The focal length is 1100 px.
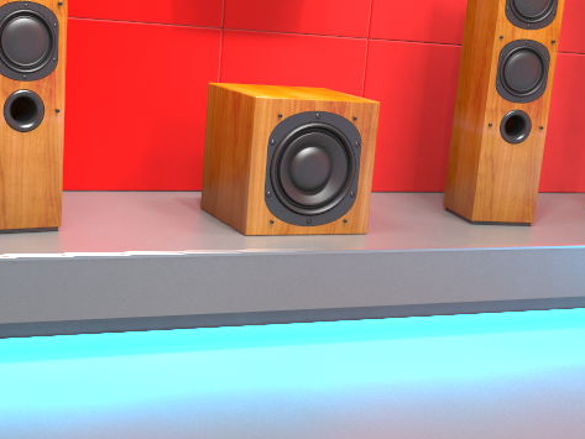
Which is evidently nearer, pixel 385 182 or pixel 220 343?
pixel 220 343

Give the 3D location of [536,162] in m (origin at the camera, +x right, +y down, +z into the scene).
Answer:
(0.73, -0.17, 3.27)

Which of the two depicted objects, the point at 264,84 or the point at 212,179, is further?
the point at 264,84

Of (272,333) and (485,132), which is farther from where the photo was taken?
(485,132)

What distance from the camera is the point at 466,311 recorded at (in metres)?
3.22

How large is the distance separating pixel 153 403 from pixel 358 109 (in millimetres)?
1015

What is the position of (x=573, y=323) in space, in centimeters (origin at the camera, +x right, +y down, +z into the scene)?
(83, 31, 321)

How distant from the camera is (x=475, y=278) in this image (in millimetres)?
2964

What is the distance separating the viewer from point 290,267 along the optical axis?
2.72 m

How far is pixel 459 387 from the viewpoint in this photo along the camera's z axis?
2.57 m

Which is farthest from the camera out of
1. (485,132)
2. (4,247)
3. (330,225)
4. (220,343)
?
(485,132)

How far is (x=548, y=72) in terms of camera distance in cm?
322

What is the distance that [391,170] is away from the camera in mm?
3702

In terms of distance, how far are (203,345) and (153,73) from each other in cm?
96

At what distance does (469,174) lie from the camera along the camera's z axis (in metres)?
3.29

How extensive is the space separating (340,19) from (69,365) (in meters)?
1.54

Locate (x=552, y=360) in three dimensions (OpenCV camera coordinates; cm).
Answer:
(68, 37, 284)

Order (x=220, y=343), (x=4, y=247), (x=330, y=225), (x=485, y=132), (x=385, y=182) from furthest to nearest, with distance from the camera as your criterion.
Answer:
(x=385, y=182) > (x=485, y=132) > (x=330, y=225) > (x=220, y=343) > (x=4, y=247)

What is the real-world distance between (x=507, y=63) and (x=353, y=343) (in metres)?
0.96

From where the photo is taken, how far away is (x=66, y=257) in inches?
97.7

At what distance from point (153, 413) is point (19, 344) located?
1.74 feet

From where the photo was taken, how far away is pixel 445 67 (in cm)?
370

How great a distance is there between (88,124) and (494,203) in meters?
1.22
